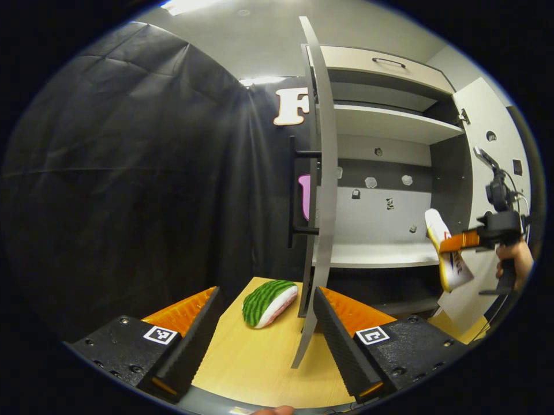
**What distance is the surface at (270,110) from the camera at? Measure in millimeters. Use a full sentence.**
The distance between the lens and the surface at (270,110) is 936 mm.

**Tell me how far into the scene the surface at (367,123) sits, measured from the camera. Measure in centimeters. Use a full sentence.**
The surface at (367,123) has a depth from the camera of 43.8 cm.

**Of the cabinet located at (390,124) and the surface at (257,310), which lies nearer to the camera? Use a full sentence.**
Of the cabinet located at (390,124) and the surface at (257,310), the one in front from the camera's view is the cabinet located at (390,124).

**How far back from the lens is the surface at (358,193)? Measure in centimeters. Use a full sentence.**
The surface at (358,193) has a depth from the camera of 63.2 cm.

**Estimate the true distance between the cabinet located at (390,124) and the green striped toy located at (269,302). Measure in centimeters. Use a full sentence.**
As the crow flies, the cabinet located at (390,124) to the green striped toy located at (269,302) is 81.5 cm.

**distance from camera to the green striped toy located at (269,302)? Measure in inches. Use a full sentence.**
The green striped toy located at (269,302) has a depth from the camera of 25.0 in.

